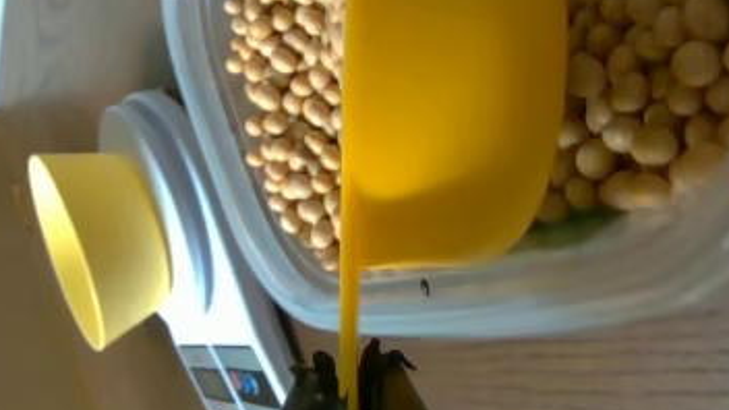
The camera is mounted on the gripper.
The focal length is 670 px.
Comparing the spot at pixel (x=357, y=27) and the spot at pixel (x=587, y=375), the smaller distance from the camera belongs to the spot at pixel (x=357, y=27).
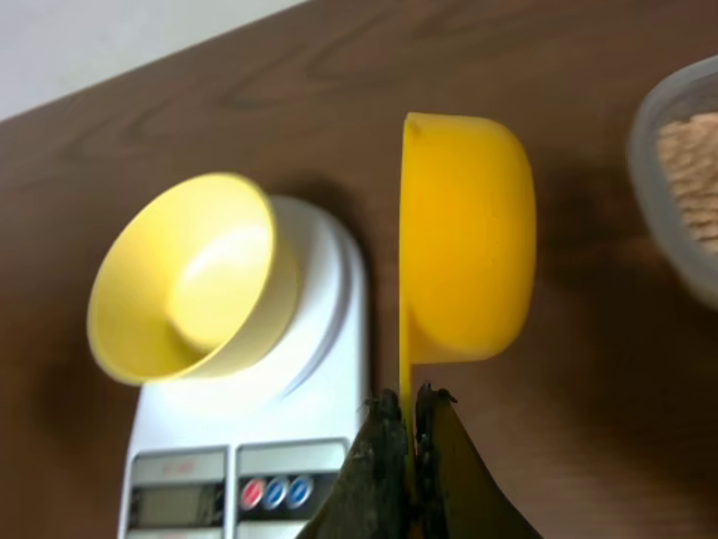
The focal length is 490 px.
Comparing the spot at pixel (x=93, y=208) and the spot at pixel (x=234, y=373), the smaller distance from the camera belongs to the spot at pixel (x=234, y=373).
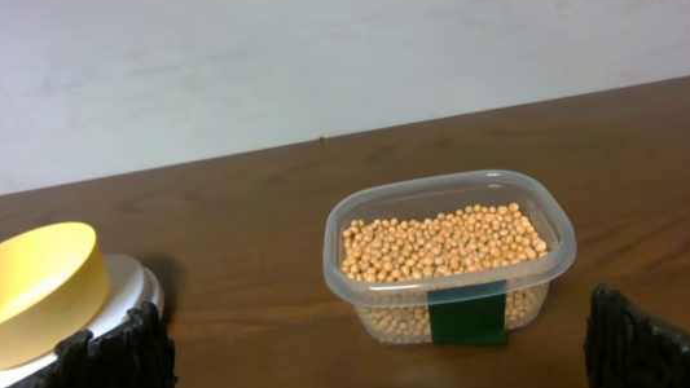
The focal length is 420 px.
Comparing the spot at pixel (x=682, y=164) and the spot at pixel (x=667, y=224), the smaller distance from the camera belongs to the spot at pixel (x=667, y=224).
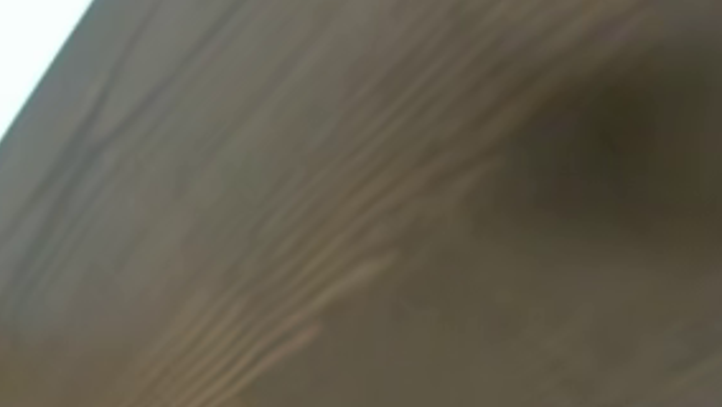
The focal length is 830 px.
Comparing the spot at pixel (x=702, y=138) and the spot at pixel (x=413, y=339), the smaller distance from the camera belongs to the spot at pixel (x=702, y=138).
